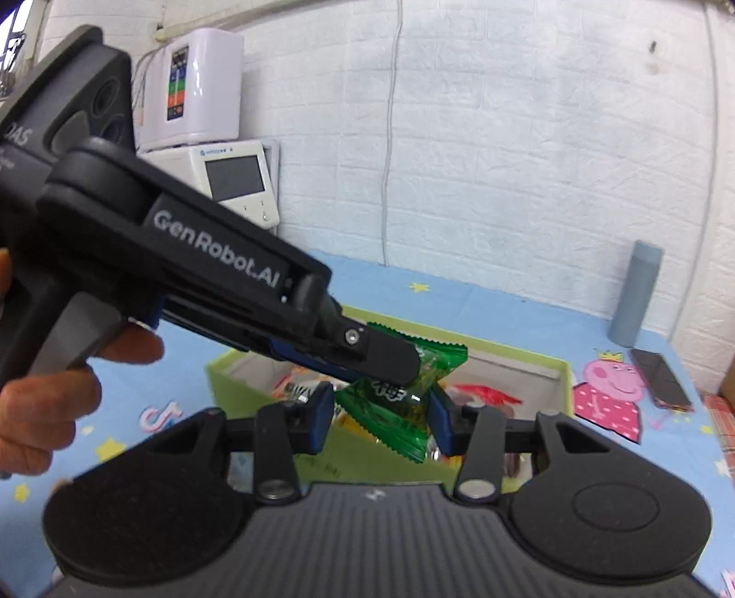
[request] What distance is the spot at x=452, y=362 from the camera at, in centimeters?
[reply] 14.2 cm.
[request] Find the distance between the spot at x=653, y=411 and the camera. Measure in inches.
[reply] 13.2 in.
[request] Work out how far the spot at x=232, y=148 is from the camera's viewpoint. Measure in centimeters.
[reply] 66.5 cm.
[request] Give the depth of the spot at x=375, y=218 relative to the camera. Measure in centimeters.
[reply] 73.1 cm.
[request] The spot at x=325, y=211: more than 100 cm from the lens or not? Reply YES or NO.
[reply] NO.
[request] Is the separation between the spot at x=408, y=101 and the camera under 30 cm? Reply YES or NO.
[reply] NO.
